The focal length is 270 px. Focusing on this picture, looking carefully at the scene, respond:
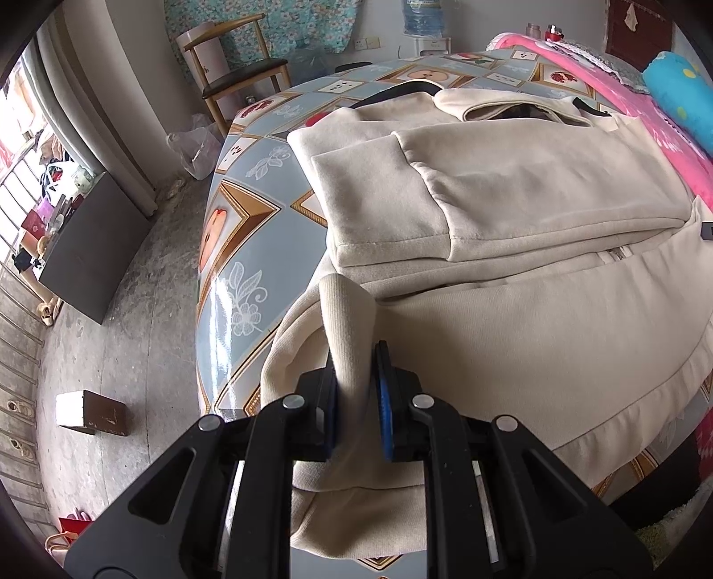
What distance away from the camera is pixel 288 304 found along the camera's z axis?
161mm

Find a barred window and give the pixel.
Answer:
(22, 147)

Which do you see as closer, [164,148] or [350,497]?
[350,497]

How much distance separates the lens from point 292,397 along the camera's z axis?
0.257 ft

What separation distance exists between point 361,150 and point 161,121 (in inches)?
58.17

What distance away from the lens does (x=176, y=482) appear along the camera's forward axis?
4.4 cm

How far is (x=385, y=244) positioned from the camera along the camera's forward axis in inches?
5.52

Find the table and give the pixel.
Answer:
(250,232)

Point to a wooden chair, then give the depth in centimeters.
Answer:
[235,71], 99.0 centimeters

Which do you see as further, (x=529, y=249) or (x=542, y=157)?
(x=542, y=157)

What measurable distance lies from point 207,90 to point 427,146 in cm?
127.0

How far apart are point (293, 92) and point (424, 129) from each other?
0.318m

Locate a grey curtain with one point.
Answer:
(75, 96)

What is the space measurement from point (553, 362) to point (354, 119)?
261mm

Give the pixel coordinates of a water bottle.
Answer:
(424, 17)

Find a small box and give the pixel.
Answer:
(91,411)

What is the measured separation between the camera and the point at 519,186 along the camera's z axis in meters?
0.170

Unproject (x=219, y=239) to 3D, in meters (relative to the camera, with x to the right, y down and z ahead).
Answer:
(-0.122, -0.039, 0.215)

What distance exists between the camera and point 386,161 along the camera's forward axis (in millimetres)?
182

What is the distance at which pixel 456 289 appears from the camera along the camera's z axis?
137 millimetres

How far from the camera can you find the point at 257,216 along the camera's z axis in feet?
0.685

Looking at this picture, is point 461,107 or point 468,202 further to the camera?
point 461,107

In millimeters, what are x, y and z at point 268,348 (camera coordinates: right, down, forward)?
(-52, 37, 149)
